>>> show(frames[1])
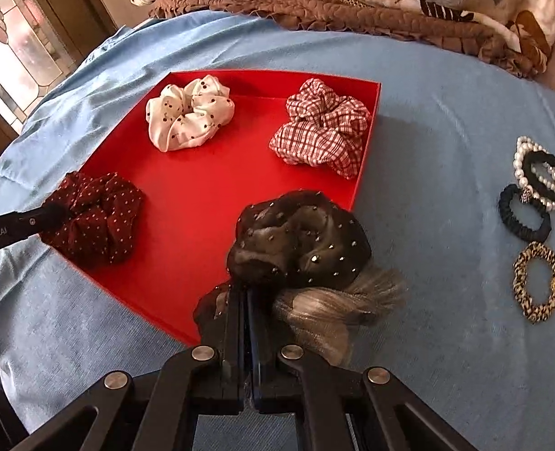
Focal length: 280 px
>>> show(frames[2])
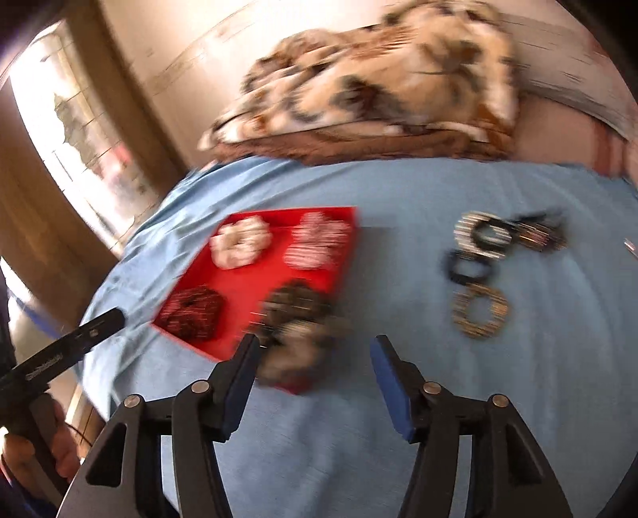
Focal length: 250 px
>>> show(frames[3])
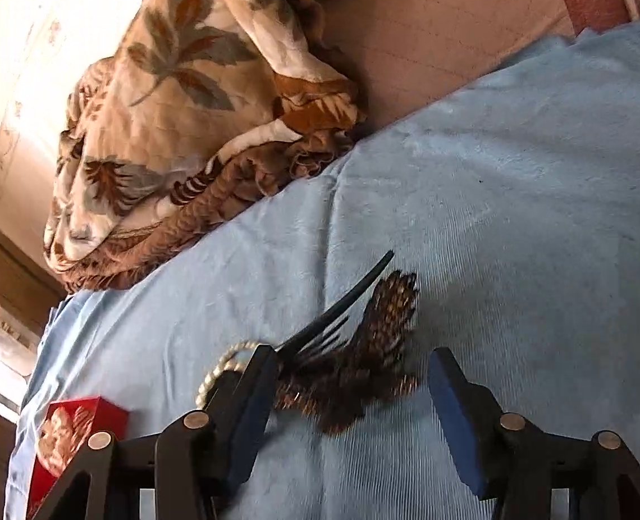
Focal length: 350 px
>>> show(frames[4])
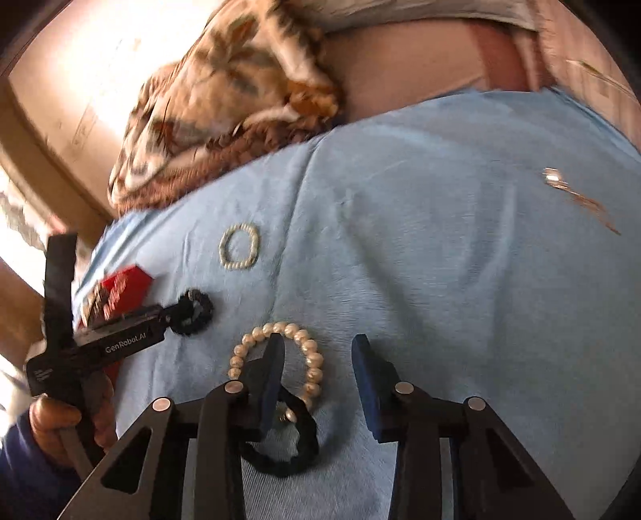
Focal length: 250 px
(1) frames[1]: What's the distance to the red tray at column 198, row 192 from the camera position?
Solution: About 8.4 in.
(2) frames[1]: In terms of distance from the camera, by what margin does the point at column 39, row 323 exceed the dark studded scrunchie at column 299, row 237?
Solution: 2.2 in.
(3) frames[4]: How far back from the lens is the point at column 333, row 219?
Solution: Estimated at 7.7 in.
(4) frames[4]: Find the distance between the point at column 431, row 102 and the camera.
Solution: Roughly 10.2 in.
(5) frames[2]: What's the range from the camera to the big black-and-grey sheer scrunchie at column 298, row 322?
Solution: The big black-and-grey sheer scrunchie at column 298, row 322 sits about 7.2 in away.
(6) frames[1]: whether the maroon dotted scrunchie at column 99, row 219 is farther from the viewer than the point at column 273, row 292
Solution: Yep.
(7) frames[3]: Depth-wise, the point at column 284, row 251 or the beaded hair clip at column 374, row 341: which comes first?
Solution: Closer: the beaded hair clip at column 374, row 341
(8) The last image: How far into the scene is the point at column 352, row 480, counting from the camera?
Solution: 3.4 in from the camera.
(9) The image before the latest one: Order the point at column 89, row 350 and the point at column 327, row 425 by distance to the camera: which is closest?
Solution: The point at column 327, row 425 sits closer.
